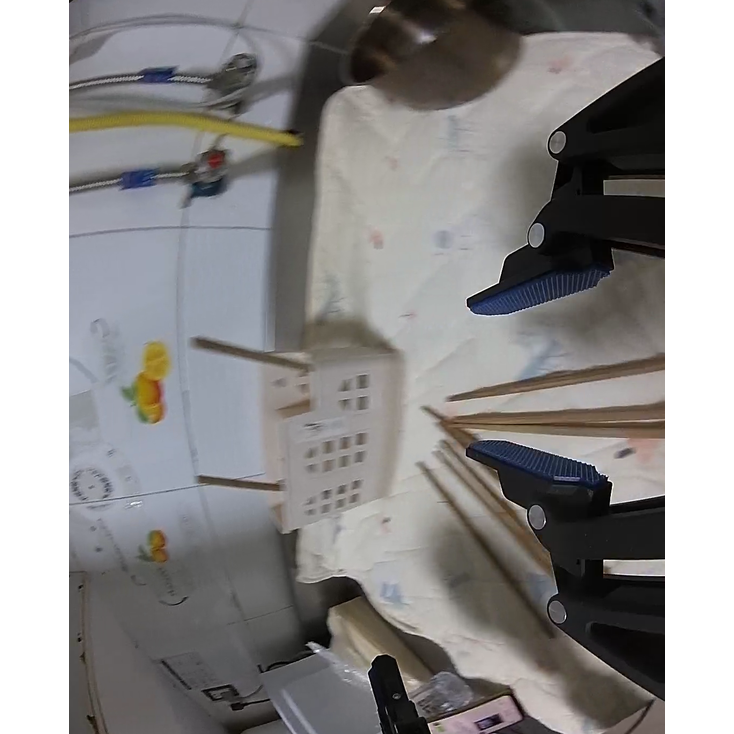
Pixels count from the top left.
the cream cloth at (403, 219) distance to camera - 0.334 m.
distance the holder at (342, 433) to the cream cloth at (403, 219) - 0.236 m.
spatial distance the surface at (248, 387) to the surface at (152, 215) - 0.251 m.
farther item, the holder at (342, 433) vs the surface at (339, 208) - The surface at (339, 208).
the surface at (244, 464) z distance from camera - 0.424 m.
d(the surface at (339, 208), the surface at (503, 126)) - 0.220 m.
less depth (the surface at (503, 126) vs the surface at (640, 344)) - The surface at (640, 344).
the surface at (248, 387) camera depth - 0.409 m.
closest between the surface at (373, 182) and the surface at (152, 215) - The surface at (152, 215).
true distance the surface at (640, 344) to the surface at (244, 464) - 0.461 m.
